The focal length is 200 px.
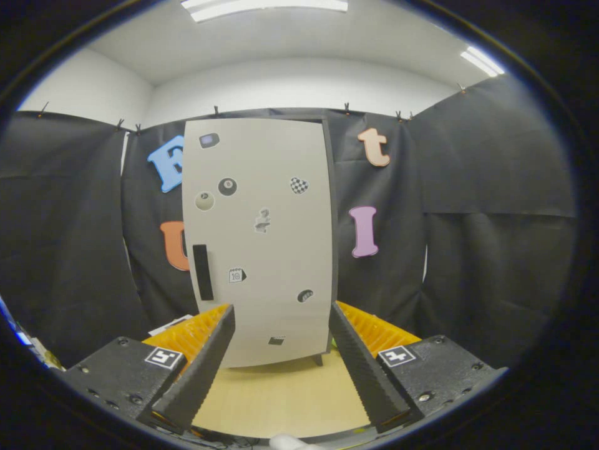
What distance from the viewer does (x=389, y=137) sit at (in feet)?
3.434

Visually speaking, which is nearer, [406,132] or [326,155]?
[326,155]

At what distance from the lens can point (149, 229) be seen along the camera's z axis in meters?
0.899

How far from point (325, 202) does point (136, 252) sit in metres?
1.102

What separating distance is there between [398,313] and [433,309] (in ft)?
0.868

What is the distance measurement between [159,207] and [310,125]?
0.940 m

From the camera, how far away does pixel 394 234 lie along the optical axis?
1073mm

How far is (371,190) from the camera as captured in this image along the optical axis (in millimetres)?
1057

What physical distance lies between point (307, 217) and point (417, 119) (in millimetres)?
1131

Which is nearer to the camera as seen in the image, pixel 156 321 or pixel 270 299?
pixel 270 299

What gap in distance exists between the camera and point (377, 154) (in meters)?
1.044

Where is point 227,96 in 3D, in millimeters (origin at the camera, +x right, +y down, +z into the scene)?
(-442, -984, 1000)

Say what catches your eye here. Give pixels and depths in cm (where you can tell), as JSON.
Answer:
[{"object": "light wooden floor", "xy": [277, 393]}, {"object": "shoe cabinet", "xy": [258, 243], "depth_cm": 45.2}, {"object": "dark vertical handle", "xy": [202, 272]}]

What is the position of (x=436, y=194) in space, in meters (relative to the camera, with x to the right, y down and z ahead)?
(0.776, -0.198, 0.919)

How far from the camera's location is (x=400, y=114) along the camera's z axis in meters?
1.029

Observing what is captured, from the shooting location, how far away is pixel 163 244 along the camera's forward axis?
2.996 ft

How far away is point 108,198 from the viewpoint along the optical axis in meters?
0.745
